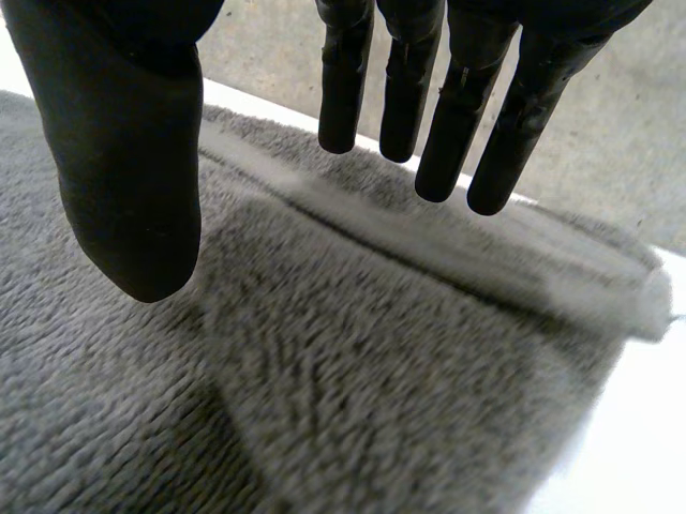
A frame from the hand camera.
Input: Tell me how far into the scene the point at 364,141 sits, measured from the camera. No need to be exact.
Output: 54 centimeters.
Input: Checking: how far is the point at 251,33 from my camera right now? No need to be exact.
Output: 61 centimeters.
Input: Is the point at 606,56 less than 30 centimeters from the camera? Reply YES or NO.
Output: NO.
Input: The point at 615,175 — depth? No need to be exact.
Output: 47 centimeters.
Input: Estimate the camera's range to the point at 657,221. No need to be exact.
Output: 46 centimeters.
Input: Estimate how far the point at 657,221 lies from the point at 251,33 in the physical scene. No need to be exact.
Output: 58 centimeters.
